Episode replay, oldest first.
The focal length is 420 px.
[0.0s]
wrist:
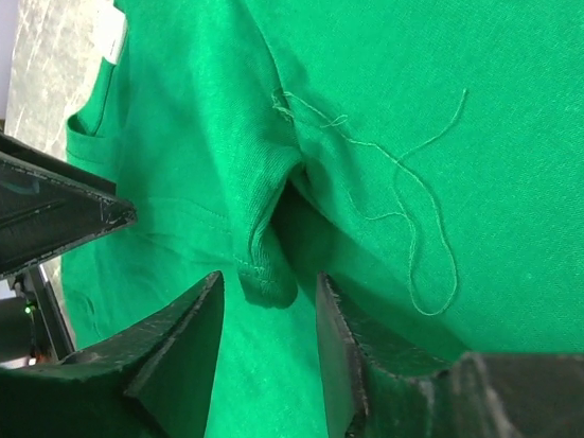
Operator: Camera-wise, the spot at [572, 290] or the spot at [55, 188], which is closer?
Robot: The spot at [572, 290] is closer.
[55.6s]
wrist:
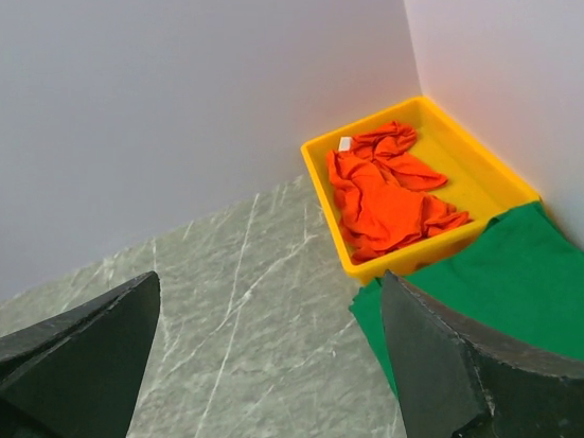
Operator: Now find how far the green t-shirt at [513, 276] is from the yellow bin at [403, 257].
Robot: Best guess: 12.0 centimeters.
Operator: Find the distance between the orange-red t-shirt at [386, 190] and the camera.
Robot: Roughly 63.8 centimeters.
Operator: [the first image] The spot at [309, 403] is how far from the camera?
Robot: 16.4 centimeters, roughly.
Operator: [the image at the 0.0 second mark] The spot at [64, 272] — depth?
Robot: Approximately 33.9 centimeters.
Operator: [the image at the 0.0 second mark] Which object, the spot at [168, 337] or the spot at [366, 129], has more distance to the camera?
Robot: My answer is the spot at [366, 129].
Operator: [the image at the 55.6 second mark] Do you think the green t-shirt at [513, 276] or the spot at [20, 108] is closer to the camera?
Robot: Should be the green t-shirt at [513, 276].
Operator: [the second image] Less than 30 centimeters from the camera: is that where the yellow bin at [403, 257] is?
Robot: no
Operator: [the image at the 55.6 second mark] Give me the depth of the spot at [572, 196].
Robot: Roughly 43.5 centimeters.
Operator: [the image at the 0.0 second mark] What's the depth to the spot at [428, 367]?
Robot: It's roughly 6.9 centimeters from the lens.
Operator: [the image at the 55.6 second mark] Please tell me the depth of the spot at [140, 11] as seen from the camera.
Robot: 64.3 centimeters or so.
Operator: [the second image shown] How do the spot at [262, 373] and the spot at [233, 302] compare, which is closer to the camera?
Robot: The spot at [262, 373] is nearer the lens.
